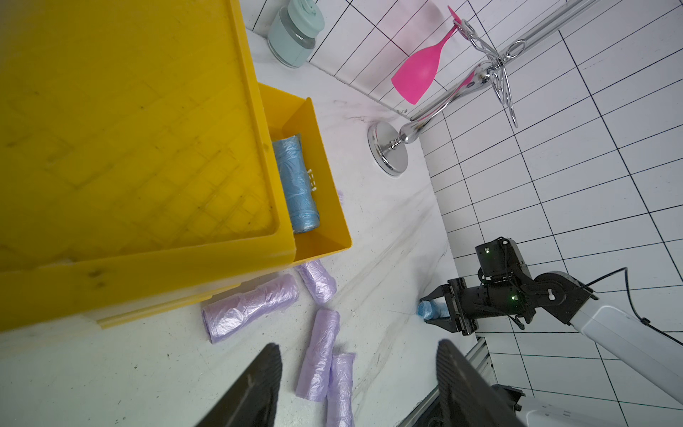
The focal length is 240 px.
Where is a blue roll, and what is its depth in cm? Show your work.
Position in the image: (304, 217)
Opposite edges: (285, 138), (308, 231)
Size in the image = sqrt((308 - 285)^2 + (231 - 138)^2) = 96 px
Real size ≈ 10.8 cm
Depth = focal length * real size / size in the image = 240 * 10.8 / 96 = 27.0 cm
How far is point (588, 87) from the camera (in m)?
0.584
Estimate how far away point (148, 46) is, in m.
0.107
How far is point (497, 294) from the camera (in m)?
0.427
